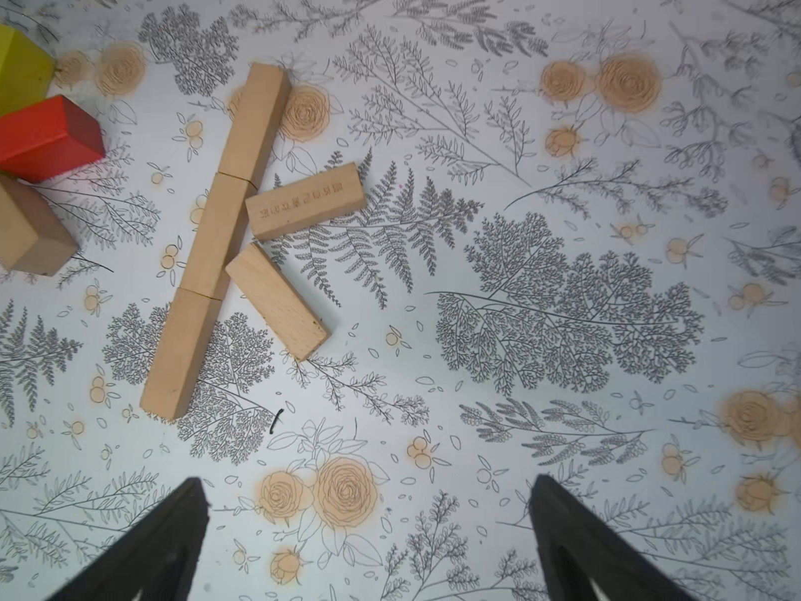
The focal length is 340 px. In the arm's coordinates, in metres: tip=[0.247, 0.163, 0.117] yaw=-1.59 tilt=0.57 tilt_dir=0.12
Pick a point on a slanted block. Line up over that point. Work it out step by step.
Slanted block: at (6, 71)
Spot straight below the gripper: (382, 408)
Gap right in the image ≈ -0.259 m
Gap up in the image ≈ 0.212 m
Image right, in the arm's axes = (cos(yaw), sin(yaw)) = (cos(-1.59), sin(-1.59)) = (-0.019, -1.000)
Image up, in the arm's axes = (-sin(yaw), cos(yaw)) = (1.000, -0.019)
Move = gap right × image right + gap up × image up = -0.259 × (-0.019, -1.000) + 0.212 × (1.000, -0.019) = (0.217, 0.255) m
Goal = tip + move = (0.247, 0.163) + (0.217, 0.255) = (0.464, 0.418) m
Length of the move = √(0.217² + 0.255²) = 0.335 m
Lined up already (within 0.02 m)? 0.335 ≥ 0.02, so no
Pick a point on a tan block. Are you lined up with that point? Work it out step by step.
Tan block: at (13, 218)
Spot straight below the gripper: (382, 408)
Gap right in the image ≈ -0.237 m
Gap up in the image ≈ 0.112 m
Image right, in the arm's axes = (cos(yaw), sin(yaw)) = (cos(-1.59), sin(-1.59)) = (-0.019, -1.000)
Image up, in the arm's axes = (-sin(yaw), cos(yaw)) = (1.000, -0.019)
Move = gap right × image right + gap up × image up = -0.237 × (-0.019, -1.000) + 0.112 × (1.000, -0.019) = (0.117, 0.235) m
Goal = tip + move = (0.247, 0.163) + (0.117, 0.235) = (0.364, 0.398) m
Length of the move = √(0.117² + 0.235²) = 0.263 m
Lined up (within 0.02 m)? 0.263 ≥ 0.02, so no
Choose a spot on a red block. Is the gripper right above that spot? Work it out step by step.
Red block: at (43, 140)
Spot straight below the gripper: (382, 408)
Gap right in the image ≈ -0.221 m
Gap up in the image ≈ 0.161 m
Image right, in the arm's axes = (cos(yaw), sin(yaw)) = (cos(-1.59), sin(-1.59)) = (-0.019, -1.000)
Image up, in the arm's axes = (-sin(yaw), cos(yaw)) = (1.000, -0.019)
Move = gap right × image right + gap up × image up = -0.221 × (-0.019, -1.000) + 0.161 × (1.000, -0.019) = (0.165, 0.218) m
Goal = tip + move = (0.247, 0.163) + (0.165, 0.218) = (0.412, 0.381) m
Length of the move = √(0.165² + 0.218²) = 0.273 m
Lined up (within 0.02 m)? 0.273 ≥ 0.02, so no
